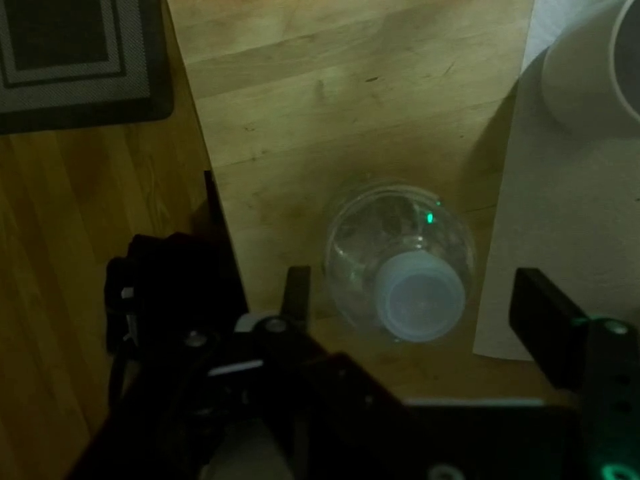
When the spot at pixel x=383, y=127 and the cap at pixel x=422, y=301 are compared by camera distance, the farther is the spot at pixel x=383, y=127.
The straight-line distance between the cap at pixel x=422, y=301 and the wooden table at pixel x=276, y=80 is 22.8 centimeters.
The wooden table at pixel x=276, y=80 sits 32.8 centimeters from the camera.
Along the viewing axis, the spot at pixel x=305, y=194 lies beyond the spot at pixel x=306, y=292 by 20.1 centimeters.
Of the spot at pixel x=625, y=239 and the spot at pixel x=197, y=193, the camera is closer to the spot at pixel x=625, y=239.
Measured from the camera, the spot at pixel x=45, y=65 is 119.3 centimeters away.
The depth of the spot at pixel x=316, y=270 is 34.8 centimeters.
